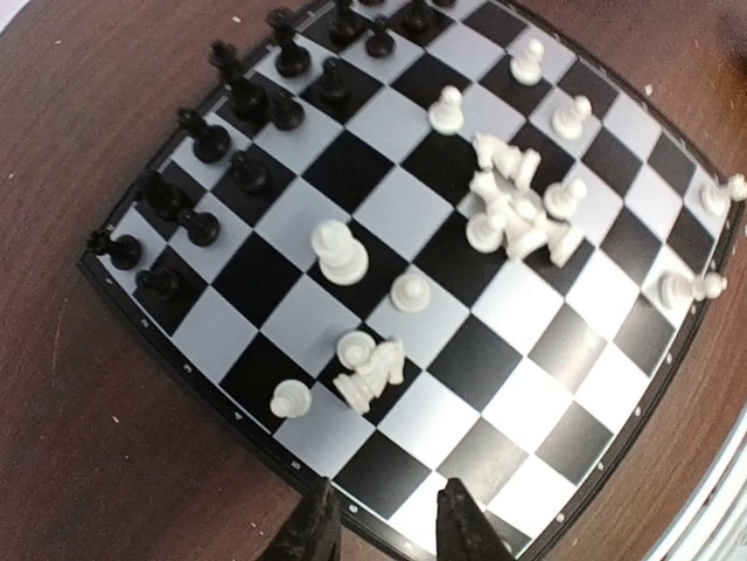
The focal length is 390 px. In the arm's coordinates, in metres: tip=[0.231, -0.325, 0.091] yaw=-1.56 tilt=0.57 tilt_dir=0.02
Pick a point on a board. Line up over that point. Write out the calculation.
Board: pixel (540, 367)
Spot straight below the gripper: (388, 440)
Offset right in the image ≈ 0.066 m
Offset up in the image ≈ 0.030 m
Image right, in the arm's axes = (cos(yaw), sin(yaw)) = (cos(-1.56), sin(-1.56)) = (0.011, -1.000)
Image up, in the arm's axes = (-sin(yaw), cos(yaw)) = (1.000, 0.011)
Move = offset right × image right + offset up × image up = 0.066 × (0.011, -1.000) + 0.030 × (1.000, 0.011) = (0.031, -0.066) m
New position = tip + move = (0.231, -0.325) + (0.031, -0.066) = (0.262, -0.391) m
Distance to move = √(0.031² + (-0.066)²) = 0.073 m
Already lined up (within 0.02 m)? 0.073 ≥ 0.02, so no
